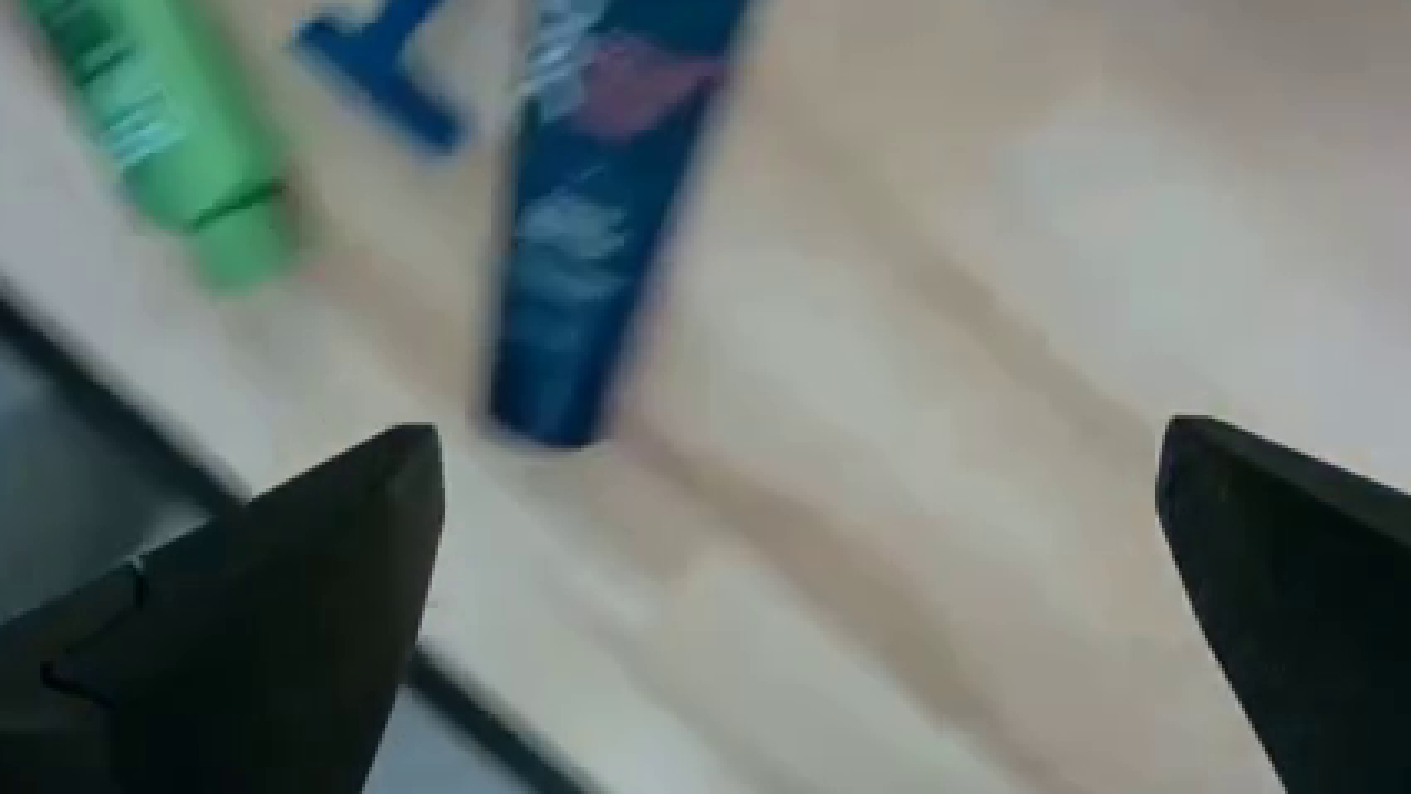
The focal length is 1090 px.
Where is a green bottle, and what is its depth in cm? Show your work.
Pixel: (134, 54)
Opposite edges: (71, 101), (218, 24)
Span in the image = sqrt((218 - 71)^2 + (101 - 24)^2) = 166 px
Real span: about 3.5 cm
Depth = focal length * real span / span in the image = 1090 * 3.5 / 166 = 23.0 cm
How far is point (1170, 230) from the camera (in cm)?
19.7
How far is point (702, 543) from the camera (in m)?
0.258
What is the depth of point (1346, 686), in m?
0.090
